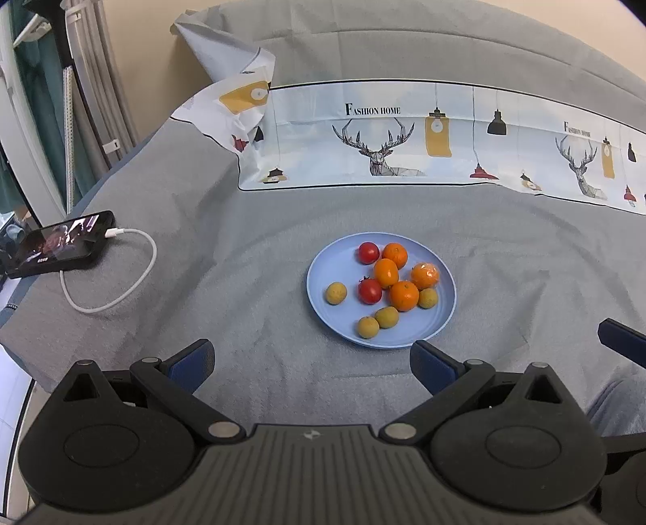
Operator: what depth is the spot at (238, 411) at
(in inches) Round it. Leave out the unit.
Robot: 11
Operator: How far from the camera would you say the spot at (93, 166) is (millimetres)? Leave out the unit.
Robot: 643
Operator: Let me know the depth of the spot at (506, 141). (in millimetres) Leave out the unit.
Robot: 587
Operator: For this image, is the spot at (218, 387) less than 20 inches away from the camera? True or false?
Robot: true
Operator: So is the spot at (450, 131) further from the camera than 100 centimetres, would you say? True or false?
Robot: false
